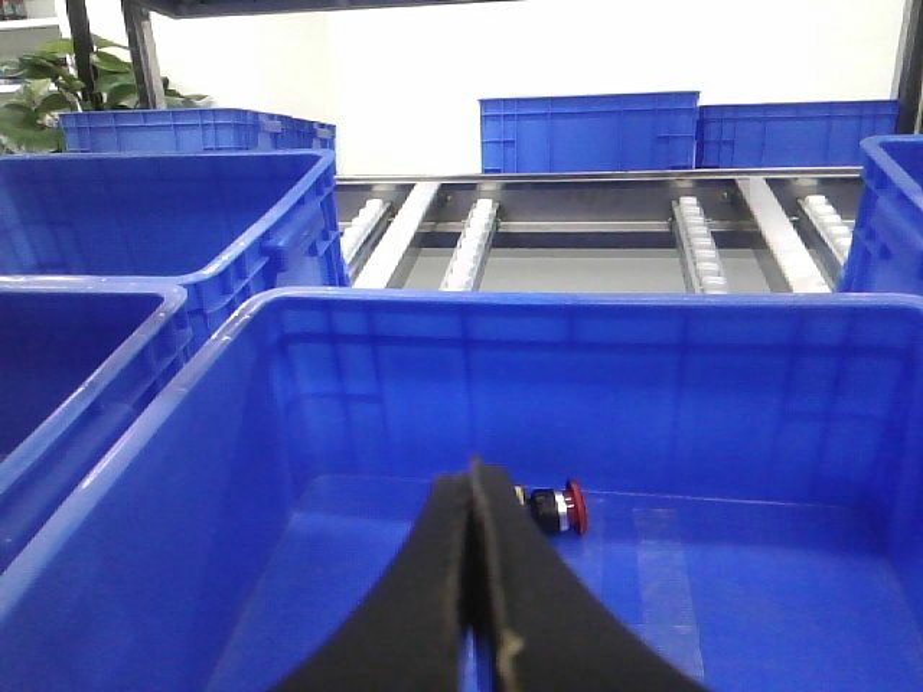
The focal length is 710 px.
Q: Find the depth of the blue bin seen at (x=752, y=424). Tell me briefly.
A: That's 473 millimetres.
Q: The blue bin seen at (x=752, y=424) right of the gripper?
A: Yes
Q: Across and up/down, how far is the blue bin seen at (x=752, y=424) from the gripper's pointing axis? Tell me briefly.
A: Move 190 millimetres to the right and 154 millimetres down.
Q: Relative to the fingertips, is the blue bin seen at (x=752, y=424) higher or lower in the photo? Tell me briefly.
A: In the photo, the blue bin seen at (x=752, y=424) appears higher than the fingertips.
